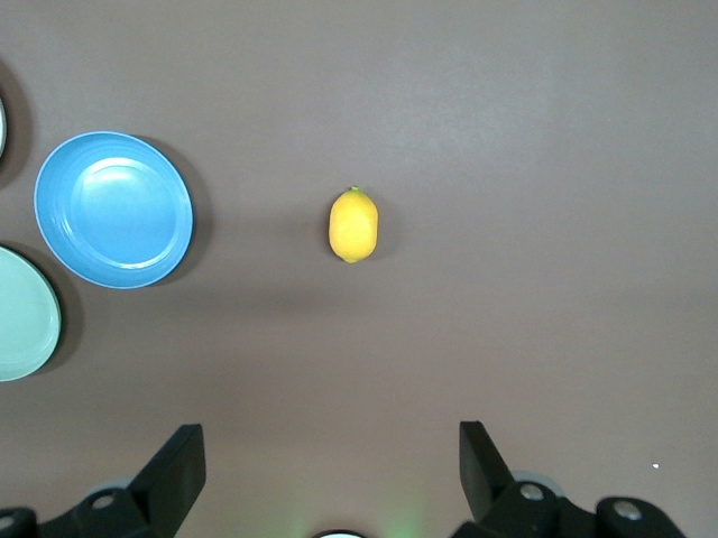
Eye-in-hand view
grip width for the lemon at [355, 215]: 2.3 in
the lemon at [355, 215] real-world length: 3.7 in
